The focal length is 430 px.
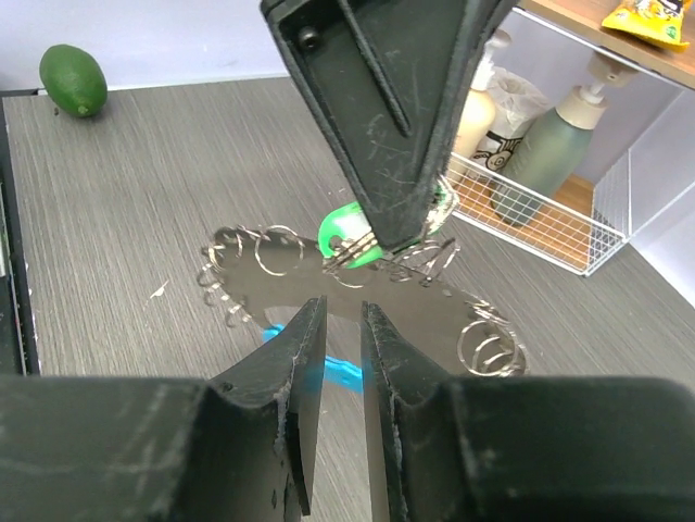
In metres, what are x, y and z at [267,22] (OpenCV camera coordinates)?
(-0.025, -0.073, 0.129)

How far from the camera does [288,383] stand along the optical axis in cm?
7.7

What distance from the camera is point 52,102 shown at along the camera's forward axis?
19.82 inches

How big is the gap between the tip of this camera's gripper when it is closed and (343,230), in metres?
0.029

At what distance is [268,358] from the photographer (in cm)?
9.3

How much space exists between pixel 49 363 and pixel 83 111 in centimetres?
29.4

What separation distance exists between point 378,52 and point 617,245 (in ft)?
1.504

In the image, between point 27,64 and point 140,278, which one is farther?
point 27,64

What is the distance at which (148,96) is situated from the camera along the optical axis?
1.807 feet

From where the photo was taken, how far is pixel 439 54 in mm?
128

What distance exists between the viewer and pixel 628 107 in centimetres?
55.8

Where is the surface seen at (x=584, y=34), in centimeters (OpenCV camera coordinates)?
(19.9, -19.1, 35.5)

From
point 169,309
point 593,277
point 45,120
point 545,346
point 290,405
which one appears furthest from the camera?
point 593,277

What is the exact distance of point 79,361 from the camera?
0.340 metres

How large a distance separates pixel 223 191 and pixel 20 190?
0.196 m

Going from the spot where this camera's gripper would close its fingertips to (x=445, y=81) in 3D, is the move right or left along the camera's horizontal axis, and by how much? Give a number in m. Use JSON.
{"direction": "right", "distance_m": 0.032}

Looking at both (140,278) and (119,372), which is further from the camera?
(140,278)

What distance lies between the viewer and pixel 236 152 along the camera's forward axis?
1.719 ft

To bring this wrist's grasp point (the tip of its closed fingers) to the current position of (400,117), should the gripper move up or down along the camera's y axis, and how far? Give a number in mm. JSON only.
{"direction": "up", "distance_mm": 62}

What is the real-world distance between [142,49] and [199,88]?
104mm

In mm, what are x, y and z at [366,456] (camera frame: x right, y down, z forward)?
(14, 160, 346)

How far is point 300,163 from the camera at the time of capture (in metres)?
0.538

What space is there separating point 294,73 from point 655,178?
61.1 centimetres

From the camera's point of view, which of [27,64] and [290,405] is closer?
[290,405]

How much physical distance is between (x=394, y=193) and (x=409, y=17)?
2.08 inches

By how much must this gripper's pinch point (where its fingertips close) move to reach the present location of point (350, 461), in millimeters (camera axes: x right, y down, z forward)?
(4, 144, 191)

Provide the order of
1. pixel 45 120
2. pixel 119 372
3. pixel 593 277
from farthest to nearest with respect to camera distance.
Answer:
pixel 593 277 > pixel 45 120 > pixel 119 372
